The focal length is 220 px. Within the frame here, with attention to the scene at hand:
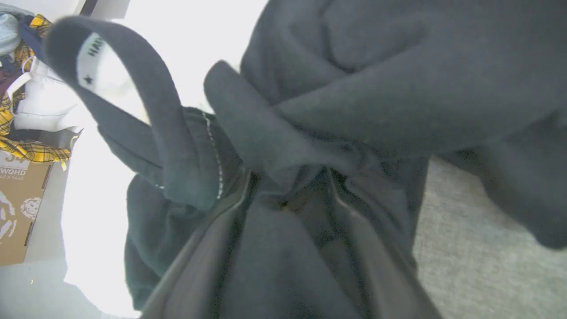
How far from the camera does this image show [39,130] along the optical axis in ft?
2.897

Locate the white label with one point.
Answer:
(90, 56)

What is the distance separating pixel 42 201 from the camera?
947 millimetres

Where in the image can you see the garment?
(355, 88)

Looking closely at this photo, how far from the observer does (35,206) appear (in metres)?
0.932

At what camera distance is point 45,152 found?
84.4 centimetres

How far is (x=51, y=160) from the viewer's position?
0.857 meters

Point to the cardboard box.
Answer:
(17, 199)
